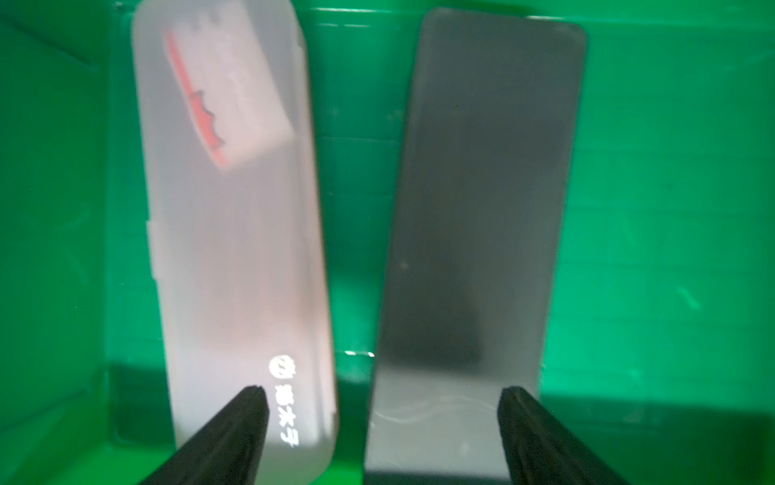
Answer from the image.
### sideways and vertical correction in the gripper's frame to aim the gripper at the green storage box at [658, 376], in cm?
Right: 13.5 centimetres and down: 2.6 centimetres

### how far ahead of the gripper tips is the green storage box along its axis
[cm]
About 2.8 centimetres

